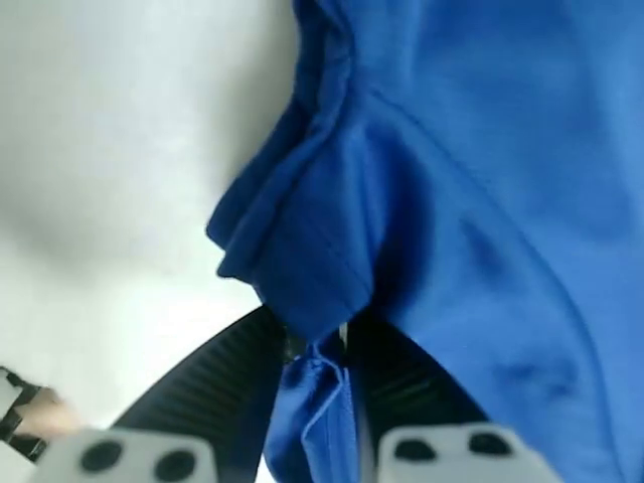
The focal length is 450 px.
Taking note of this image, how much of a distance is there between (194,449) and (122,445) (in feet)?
0.039

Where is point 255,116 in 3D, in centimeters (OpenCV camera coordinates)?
(-1.6, -2.5, 9.2)

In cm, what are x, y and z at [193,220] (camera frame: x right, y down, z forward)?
(-3.2, -0.5, 10.6)

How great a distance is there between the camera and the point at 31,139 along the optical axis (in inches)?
3.98

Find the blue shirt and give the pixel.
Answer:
(483, 181)

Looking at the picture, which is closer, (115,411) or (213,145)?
(213,145)

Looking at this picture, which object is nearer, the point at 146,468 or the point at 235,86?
the point at 146,468

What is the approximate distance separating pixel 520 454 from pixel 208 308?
7.9 cm

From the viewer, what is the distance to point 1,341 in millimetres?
134

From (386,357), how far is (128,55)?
0.275 ft

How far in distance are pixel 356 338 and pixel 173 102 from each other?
0.226 ft

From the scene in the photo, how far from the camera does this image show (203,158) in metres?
0.097

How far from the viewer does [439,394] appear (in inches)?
3.60

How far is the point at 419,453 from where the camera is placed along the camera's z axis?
74mm

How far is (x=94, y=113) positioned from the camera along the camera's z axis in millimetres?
96

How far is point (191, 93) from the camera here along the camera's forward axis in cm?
9.1

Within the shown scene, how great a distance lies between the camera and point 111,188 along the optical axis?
104 millimetres

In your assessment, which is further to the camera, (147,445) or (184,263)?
(184,263)
